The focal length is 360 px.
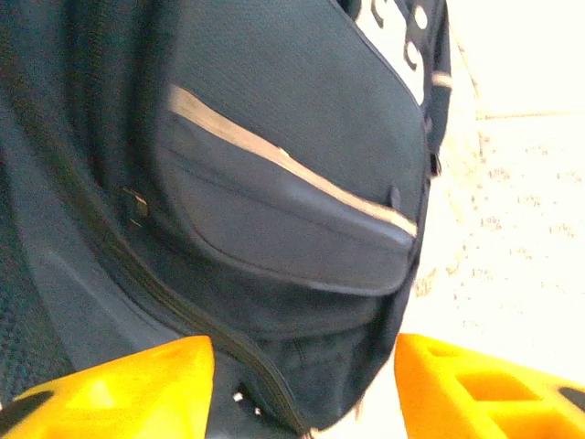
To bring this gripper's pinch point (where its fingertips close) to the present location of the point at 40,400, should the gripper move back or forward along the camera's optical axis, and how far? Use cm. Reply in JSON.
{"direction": "back", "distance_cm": 3.2}

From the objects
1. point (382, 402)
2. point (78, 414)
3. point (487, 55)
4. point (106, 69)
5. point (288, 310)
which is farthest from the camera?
point (487, 55)

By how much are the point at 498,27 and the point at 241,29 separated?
0.593 m

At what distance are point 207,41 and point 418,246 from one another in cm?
24.0

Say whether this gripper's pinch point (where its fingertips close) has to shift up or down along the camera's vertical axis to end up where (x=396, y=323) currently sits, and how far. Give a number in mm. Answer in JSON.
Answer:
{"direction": "down", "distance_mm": 48}

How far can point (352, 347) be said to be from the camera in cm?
26.6

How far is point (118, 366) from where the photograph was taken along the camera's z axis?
73 millimetres

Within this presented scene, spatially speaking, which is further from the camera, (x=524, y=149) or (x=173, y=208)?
(x=524, y=149)

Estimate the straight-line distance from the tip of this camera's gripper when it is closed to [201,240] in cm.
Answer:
7.9

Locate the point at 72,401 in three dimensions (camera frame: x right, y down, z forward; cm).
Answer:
(-3.9, 3.1, 6.1)

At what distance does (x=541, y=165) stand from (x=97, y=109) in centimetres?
86.6

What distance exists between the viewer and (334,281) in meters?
0.231

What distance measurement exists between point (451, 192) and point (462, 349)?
24.49 inches

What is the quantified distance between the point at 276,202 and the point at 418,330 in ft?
1.623

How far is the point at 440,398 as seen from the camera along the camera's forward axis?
6.4 cm

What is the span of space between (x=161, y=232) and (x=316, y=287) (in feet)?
0.348

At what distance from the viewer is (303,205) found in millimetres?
197

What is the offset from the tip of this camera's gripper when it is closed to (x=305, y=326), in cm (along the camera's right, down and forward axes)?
(0.4, 3.1, 13.0)

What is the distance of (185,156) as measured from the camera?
0.144 meters

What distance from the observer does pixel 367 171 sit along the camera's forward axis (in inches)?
9.74

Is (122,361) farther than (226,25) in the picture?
No

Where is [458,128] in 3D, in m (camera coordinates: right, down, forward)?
(0.290, -0.164, 0.641)

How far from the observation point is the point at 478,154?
77.0cm

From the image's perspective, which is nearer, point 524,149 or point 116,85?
point 116,85

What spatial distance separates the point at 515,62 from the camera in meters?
0.647

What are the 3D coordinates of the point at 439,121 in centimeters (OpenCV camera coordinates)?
(15.0, -10.4, 37.7)

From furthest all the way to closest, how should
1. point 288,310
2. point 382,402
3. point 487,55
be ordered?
point 487,55 → point 382,402 → point 288,310
